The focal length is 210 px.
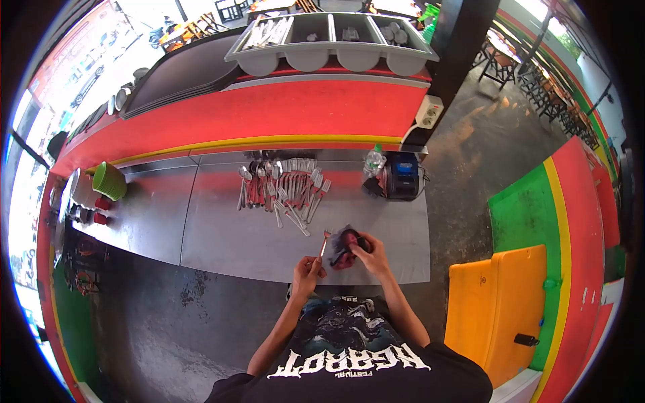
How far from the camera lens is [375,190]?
0.750m

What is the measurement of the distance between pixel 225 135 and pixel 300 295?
0.618 meters

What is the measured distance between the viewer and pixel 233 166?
2.753 ft

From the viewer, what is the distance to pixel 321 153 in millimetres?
866

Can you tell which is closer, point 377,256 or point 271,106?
point 377,256

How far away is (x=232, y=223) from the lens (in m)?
0.754

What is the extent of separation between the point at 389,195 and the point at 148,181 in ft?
3.921

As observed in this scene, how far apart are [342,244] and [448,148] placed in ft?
6.126

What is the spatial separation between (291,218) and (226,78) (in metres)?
0.512

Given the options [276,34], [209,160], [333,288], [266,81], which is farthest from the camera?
[333,288]

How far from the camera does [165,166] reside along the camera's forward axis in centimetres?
84.6

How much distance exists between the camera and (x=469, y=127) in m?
1.855

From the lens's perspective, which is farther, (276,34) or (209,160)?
(209,160)

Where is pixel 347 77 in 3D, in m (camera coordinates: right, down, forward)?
(0.070, -0.321, 0.458)

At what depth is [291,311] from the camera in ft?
1.424

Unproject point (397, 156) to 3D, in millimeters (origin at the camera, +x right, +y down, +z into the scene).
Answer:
(286, -169, 716)

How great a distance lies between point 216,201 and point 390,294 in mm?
728

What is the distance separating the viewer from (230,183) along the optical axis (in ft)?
2.607

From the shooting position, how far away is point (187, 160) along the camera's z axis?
85.0 cm

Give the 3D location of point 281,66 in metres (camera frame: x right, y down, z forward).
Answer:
(-0.093, -0.328, 0.414)

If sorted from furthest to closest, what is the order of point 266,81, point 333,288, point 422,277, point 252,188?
point 333,288 > point 252,188 > point 422,277 > point 266,81

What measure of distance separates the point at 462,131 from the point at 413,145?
5.790ft
